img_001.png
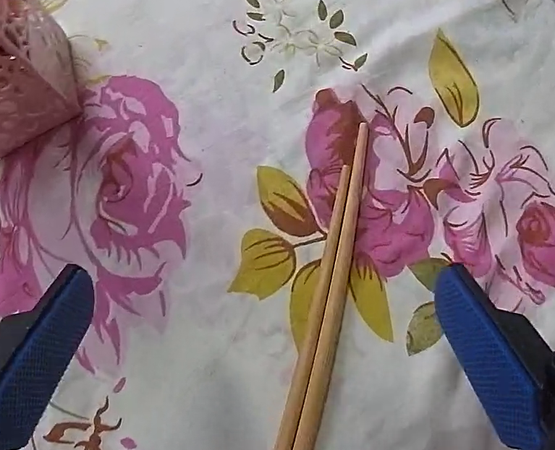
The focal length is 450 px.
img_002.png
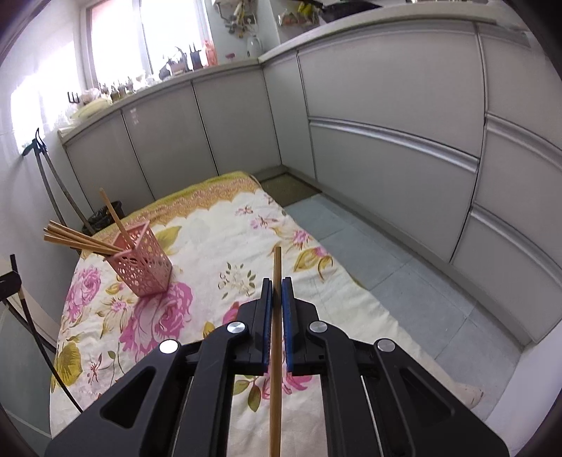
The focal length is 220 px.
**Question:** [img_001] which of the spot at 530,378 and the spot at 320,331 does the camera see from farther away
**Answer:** The spot at 320,331, by depth.

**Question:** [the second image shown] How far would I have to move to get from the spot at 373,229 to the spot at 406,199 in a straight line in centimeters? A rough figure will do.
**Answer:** approx 25 cm

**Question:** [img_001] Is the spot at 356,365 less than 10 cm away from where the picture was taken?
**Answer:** No

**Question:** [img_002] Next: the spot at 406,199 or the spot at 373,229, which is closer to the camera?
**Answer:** The spot at 406,199 is the nearer one.

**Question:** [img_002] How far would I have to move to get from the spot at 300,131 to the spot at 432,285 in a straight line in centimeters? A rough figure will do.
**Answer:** Just about 88 cm.

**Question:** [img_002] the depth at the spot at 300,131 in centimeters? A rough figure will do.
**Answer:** About 97 cm from the camera.

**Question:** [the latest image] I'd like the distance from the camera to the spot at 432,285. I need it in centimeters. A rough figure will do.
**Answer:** Its depth is about 55 cm.

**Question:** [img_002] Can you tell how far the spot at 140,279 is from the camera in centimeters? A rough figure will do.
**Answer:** About 30 cm.

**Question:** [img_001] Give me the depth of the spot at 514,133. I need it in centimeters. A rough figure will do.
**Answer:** That's 19 cm.

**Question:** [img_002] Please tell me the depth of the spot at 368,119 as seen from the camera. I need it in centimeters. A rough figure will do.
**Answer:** Depth: 58 cm.

